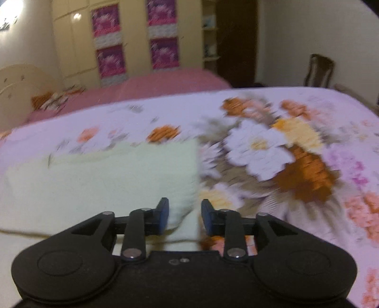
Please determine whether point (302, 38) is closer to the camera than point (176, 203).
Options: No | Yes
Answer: No
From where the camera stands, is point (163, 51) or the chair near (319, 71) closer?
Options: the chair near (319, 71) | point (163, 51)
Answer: the chair near (319, 71)
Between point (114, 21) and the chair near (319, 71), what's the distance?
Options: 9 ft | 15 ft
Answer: 9 ft
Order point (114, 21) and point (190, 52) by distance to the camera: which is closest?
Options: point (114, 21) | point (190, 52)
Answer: point (114, 21)
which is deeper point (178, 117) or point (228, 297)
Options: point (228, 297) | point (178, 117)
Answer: point (178, 117)
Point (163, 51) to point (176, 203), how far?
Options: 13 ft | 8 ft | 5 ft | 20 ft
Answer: 8 ft
